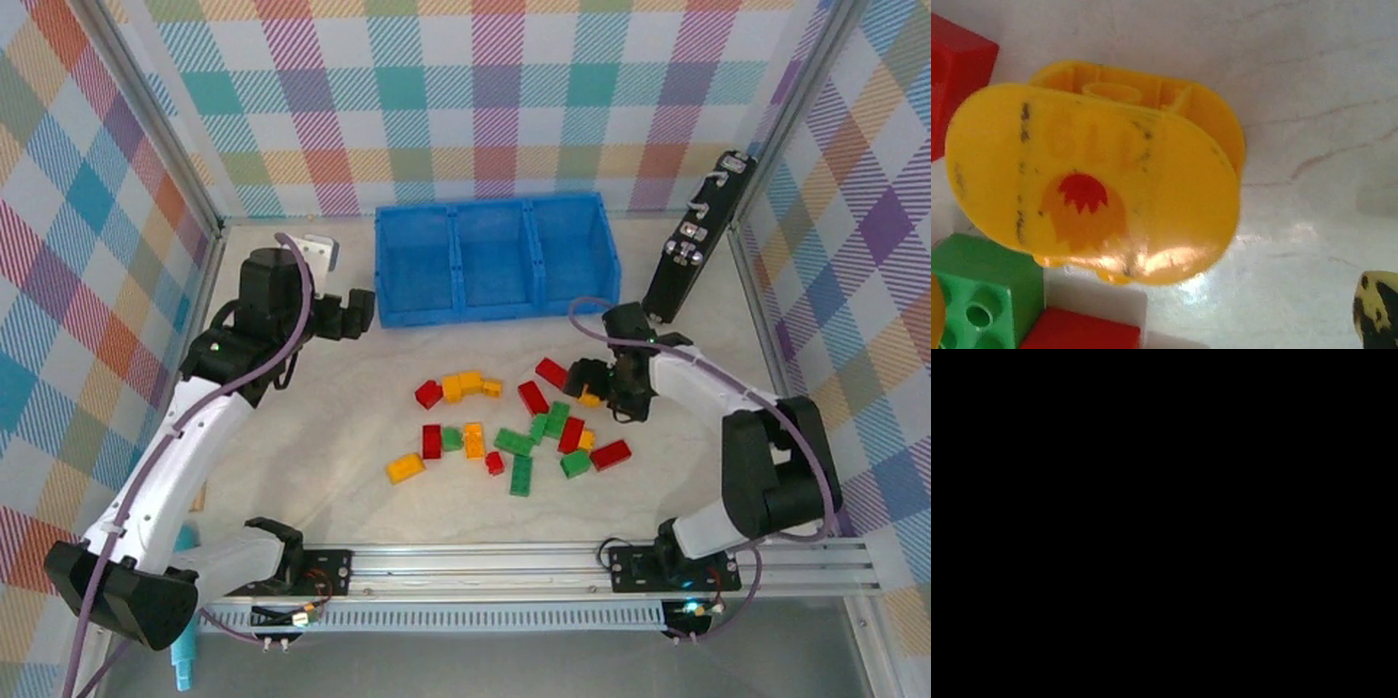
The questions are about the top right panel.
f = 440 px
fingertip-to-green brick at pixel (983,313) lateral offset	Left by 0.05 m.
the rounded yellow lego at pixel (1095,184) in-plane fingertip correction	Left by 0.01 m / up by 0.02 m.
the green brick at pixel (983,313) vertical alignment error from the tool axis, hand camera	Down by 0.03 m.
